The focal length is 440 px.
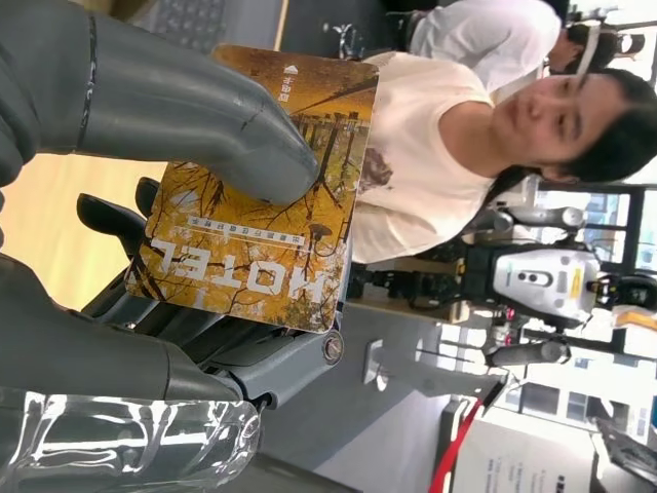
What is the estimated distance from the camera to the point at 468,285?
81.68 inches

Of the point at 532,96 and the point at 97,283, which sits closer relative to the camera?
the point at 97,283

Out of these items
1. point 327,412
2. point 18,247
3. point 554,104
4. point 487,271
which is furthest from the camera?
point 327,412

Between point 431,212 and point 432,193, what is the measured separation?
1.39 inches

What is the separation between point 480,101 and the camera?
880 millimetres

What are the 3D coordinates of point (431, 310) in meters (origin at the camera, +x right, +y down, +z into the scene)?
(0.535, 0.337, 2.346)

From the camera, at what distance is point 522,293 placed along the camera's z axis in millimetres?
1932

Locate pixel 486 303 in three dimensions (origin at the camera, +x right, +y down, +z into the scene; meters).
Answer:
(0.719, 0.262, 2.066)

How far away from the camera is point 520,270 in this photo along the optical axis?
192.6 cm

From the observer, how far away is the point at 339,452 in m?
3.325

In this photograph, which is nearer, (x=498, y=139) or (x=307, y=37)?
(x=498, y=139)

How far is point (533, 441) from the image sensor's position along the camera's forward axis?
6.598 m

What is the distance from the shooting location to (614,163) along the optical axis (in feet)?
2.285

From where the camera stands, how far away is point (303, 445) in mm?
2769

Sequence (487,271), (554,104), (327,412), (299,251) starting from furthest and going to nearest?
1. (327,412)
2. (487,271)
3. (554,104)
4. (299,251)

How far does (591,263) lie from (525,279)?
263mm

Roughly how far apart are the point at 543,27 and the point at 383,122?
148.3 centimetres

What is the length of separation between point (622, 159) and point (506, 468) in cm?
721.5

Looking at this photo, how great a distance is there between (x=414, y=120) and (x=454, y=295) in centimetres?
138.8

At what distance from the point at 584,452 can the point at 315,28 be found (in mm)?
6721

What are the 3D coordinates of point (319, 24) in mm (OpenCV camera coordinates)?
(-50, -1173, 2339)

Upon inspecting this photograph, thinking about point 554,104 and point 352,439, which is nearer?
point 554,104

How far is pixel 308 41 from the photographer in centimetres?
225.7
